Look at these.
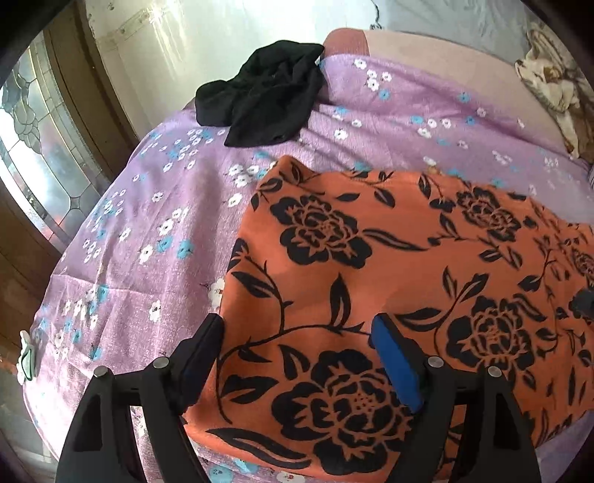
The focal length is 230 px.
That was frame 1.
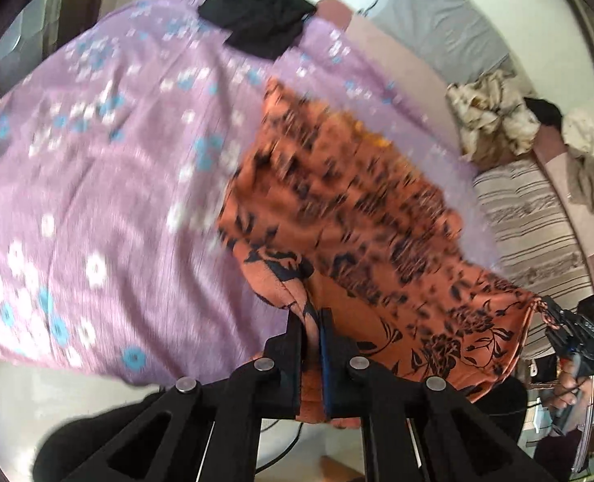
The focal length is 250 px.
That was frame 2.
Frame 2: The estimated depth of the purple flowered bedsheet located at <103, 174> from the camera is 18.1 centimeters.
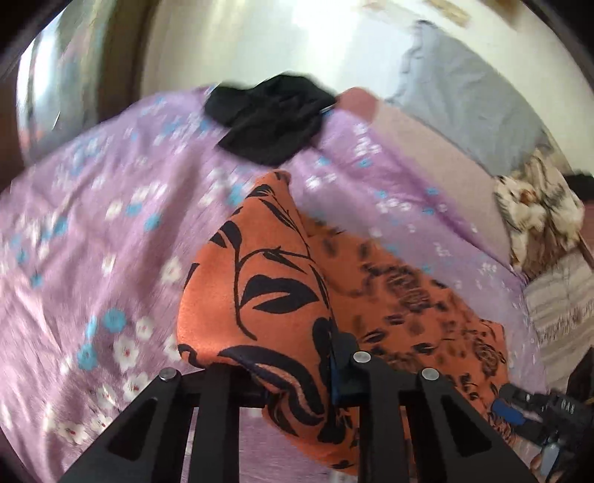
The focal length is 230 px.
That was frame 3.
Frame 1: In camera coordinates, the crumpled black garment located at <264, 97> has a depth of 32.6 centimeters.
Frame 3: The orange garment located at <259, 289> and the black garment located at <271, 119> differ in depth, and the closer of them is the orange garment.
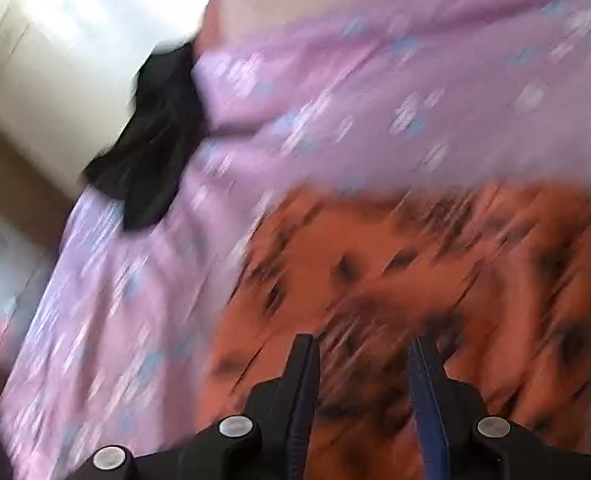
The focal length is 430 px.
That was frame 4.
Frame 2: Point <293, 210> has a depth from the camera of 23.8 centimeters.
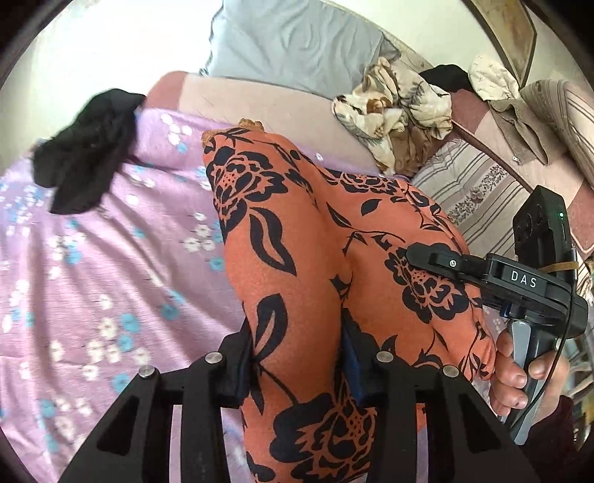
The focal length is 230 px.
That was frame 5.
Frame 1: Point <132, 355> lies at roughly 15.1 centimeters from the camera.
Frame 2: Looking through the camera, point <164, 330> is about 15.9 centimeters away.
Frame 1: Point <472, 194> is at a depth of 17.6 centimeters.
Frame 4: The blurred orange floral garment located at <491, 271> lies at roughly 21.4 centimeters from the camera.
